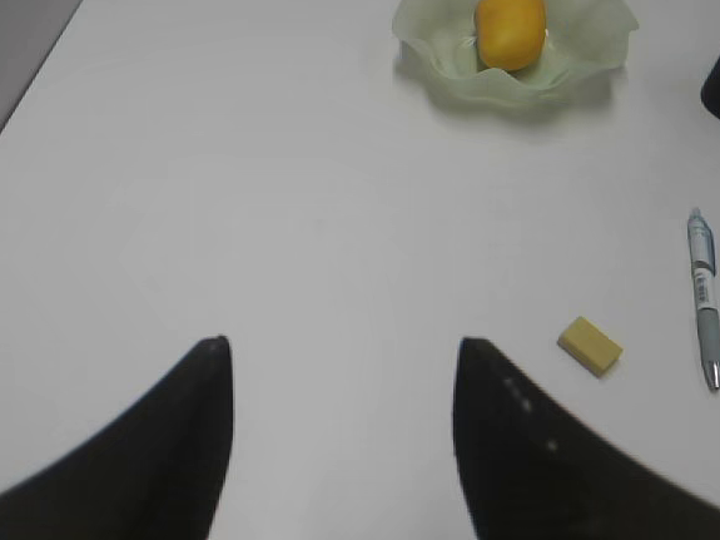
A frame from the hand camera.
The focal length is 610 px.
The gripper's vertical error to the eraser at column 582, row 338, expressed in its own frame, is 132 mm down.
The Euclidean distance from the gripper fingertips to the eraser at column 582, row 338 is 308 mm.
